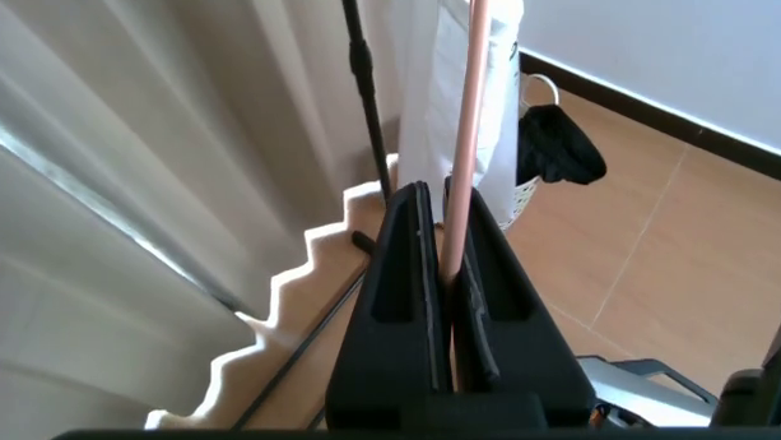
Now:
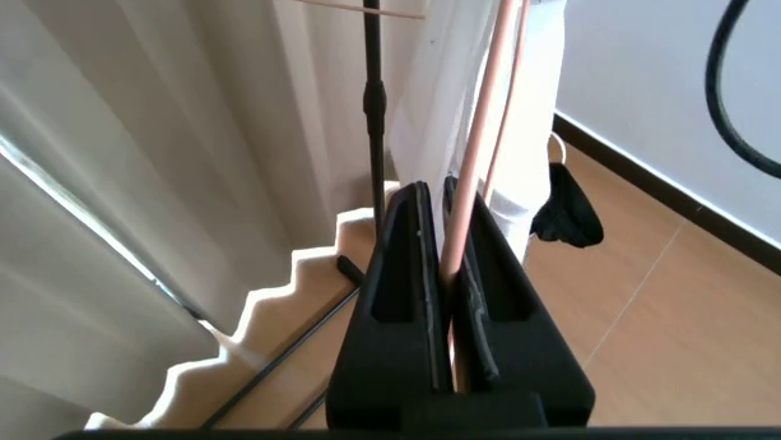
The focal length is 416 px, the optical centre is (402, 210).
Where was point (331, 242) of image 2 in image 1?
[341, 218]
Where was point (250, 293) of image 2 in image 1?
[273, 279]
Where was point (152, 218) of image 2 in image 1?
[171, 213]
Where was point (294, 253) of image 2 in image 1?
[307, 233]
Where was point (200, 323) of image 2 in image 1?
[235, 314]
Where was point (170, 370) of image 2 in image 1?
[213, 362]
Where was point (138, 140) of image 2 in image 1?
[146, 139]
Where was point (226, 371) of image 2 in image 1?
[264, 356]
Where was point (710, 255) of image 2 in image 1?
[717, 176]
